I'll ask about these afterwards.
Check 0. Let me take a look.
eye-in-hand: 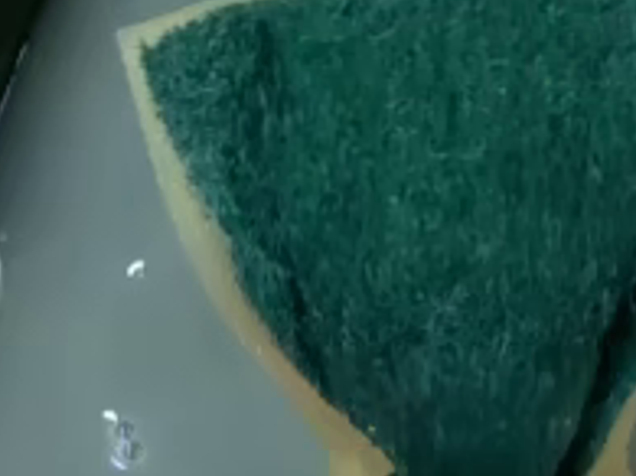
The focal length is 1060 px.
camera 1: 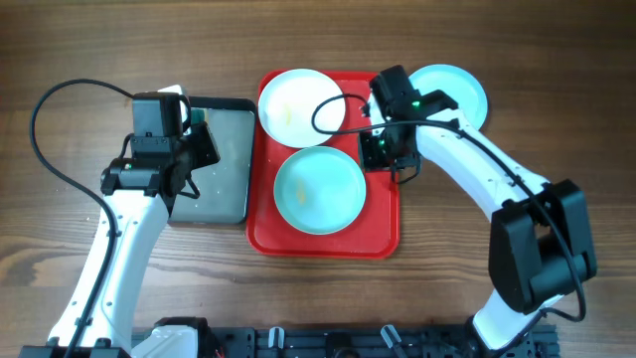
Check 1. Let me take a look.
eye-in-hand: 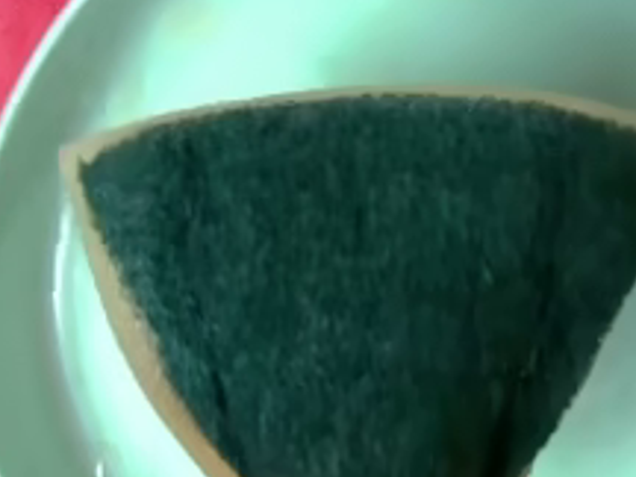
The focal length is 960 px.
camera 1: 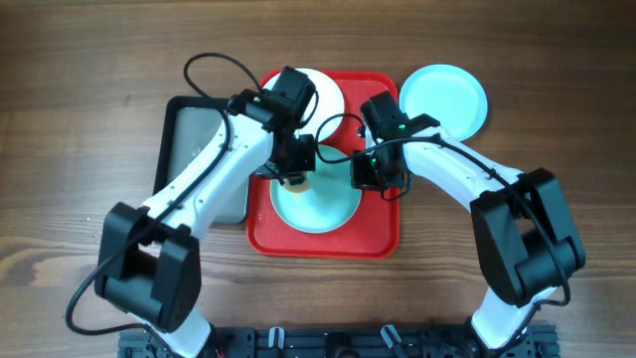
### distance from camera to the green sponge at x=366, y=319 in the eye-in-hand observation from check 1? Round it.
About 4 inches

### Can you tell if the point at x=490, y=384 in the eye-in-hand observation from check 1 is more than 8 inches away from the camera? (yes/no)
No

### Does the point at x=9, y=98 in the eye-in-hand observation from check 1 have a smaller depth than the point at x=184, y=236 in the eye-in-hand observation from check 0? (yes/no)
Yes

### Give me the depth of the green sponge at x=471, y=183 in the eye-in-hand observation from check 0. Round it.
About 3 inches

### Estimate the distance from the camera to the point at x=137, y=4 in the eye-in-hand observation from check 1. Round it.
About 6 inches

